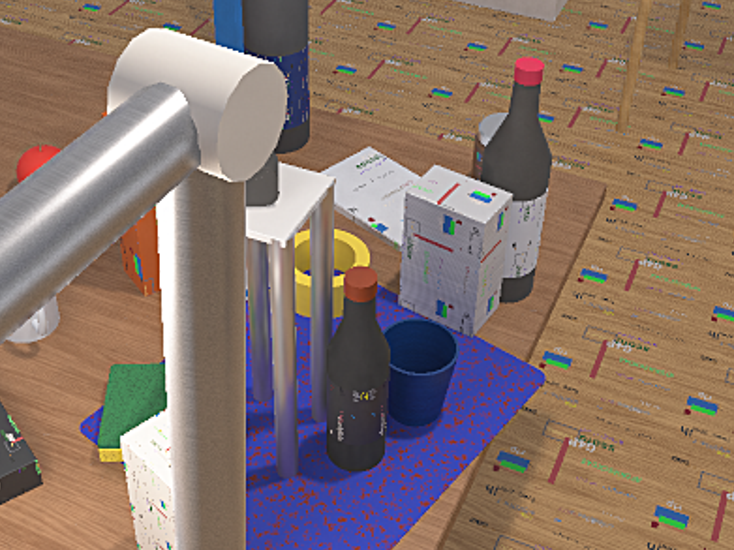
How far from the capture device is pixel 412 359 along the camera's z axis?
1.191 m

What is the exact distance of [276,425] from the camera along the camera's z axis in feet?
3.509

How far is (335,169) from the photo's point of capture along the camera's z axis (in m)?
1.501

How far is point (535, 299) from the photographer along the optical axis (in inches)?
52.31

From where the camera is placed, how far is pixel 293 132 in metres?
1.531

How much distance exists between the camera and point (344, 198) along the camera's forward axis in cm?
145.3

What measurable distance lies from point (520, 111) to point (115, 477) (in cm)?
56.0

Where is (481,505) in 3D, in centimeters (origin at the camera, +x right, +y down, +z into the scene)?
(19.3, 39.0, 191.4)

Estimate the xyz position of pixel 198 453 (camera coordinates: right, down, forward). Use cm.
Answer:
(-8.9, 9.4, 59.3)

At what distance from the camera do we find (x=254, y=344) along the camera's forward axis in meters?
1.138

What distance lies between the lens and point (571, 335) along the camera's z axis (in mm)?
2238

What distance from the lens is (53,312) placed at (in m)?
1.255

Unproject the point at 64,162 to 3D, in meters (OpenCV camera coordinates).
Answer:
(-0.117, -0.044, 0.427)
